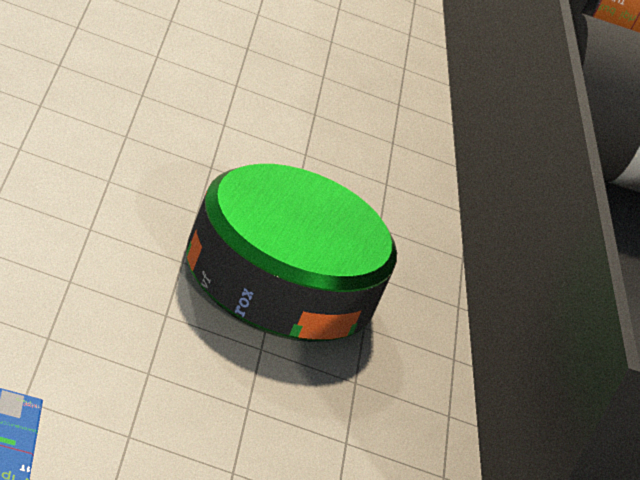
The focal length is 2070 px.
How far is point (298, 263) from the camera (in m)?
0.83
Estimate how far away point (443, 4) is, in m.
1.16
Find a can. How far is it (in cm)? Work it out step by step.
Pixel: (290, 252)
Endpoints: (198, 213), (383, 292)
Size in pixels = sqrt((383 - 198)**2 + (292 - 213)**2) = 201 px
Physical size ~ 8.4 cm
Distance from the camera = focal length * physical size / size in pixels = 2070 * 8.4 / 201 = 86.5 cm
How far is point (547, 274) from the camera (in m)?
0.81
